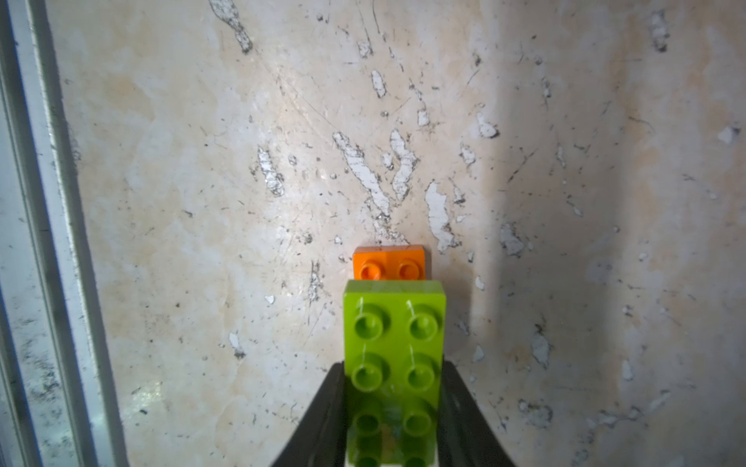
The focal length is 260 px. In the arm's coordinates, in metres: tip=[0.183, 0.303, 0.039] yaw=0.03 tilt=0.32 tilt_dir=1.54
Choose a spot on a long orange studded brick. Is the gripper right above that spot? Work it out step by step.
Long orange studded brick: at (390, 263)
Where the gripper would land: (385, 377)
Error right in the image ≈ 0.002 m
Error up in the image ≈ 0.033 m
Image right, in the arm's axes = (cos(yaw), sin(yaw)) = (cos(0.03), sin(0.03)) = (1.000, 0.030)
Image up, in the arm's axes = (-sin(yaw), cos(yaw)) = (-0.030, 1.000)
Move = error right · image right + error up · image up = 0.002 · (1.000, 0.030) + 0.033 · (-0.030, 1.000) = (0.001, 0.033) m
New position = tip + move = (0.183, 0.303) + (0.001, 0.033) = (0.184, 0.336) m
Distance to move = √(0.001² + 0.033²) = 0.033 m
Lined up (within 0.02 m)? 0.033 ≥ 0.02, so no
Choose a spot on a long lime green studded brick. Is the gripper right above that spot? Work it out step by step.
Long lime green studded brick: at (394, 323)
Where the gripper would land: (385, 377)
Error right in the image ≈ 0.002 m
Error up in the image ≈ 0.027 m
Image right, in the arm's axes = (cos(yaw), sin(yaw)) = (cos(0.03), sin(0.03)) = (1.000, 0.030)
Image up, in the arm's axes = (-sin(yaw), cos(yaw)) = (-0.030, 1.000)
Move = error right · image right + error up · image up = 0.002 · (1.000, 0.030) + 0.027 · (-0.030, 1.000) = (0.001, 0.027) m
New position = tip + move = (0.183, 0.303) + (0.001, 0.027) = (0.184, 0.330) m
Distance to move = √(0.001² + 0.027²) = 0.027 m
Lined up (within 0.02 m)? 0.027 ≥ 0.02, so no
